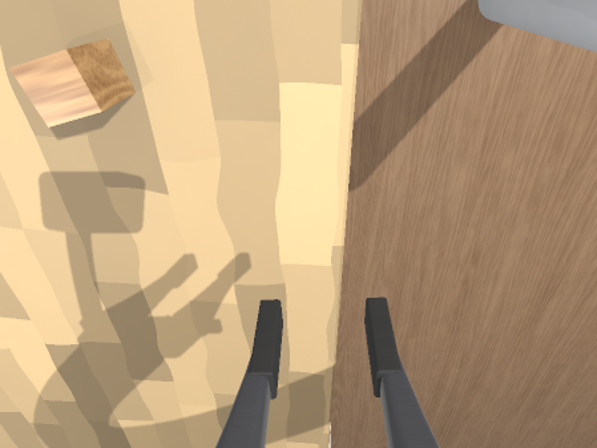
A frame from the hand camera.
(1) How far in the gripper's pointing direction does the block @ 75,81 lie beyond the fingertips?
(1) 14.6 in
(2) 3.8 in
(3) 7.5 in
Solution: 2
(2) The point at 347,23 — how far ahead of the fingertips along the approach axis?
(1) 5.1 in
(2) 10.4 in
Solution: 1
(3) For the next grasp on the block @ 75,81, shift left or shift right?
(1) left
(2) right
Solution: 1
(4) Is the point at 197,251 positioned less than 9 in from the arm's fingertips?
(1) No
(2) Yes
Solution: 2
